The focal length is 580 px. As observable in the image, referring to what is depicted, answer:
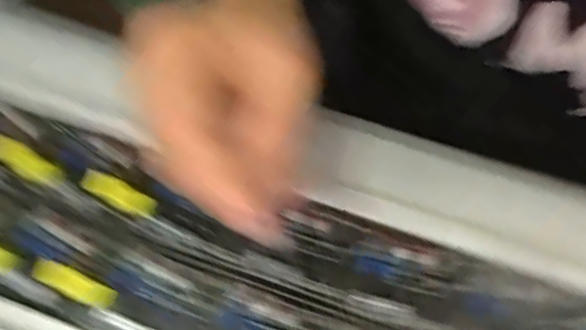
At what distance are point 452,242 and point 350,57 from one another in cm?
13.6

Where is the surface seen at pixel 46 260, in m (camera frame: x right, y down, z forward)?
(-0.116, 0.046, 0.278)

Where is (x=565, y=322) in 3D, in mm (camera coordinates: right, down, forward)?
(126, 73, 263)

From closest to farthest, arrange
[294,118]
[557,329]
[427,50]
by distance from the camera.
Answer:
[294,118]
[557,329]
[427,50]

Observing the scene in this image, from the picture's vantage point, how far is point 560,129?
0.437 metres

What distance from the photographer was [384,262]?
274mm

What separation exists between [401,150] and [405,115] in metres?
0.168

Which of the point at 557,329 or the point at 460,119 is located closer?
the point at 557,329

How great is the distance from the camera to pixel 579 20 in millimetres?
298

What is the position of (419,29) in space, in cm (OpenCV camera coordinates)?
(9.6, -10.2, 44.3)

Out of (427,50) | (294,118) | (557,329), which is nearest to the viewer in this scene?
(294,118)

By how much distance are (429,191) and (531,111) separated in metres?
0.203

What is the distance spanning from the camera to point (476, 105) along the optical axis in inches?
17.71

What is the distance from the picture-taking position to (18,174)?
28.9cm

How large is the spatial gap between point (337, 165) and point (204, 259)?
0.257 feet

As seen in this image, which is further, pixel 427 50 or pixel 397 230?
pixel 427 50

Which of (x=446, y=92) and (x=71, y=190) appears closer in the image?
(x=71, y=190)

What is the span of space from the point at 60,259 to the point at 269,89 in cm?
13.5

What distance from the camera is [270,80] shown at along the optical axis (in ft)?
0.766

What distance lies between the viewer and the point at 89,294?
0.268 metres

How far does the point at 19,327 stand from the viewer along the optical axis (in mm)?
264

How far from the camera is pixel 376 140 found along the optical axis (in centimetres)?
28.8
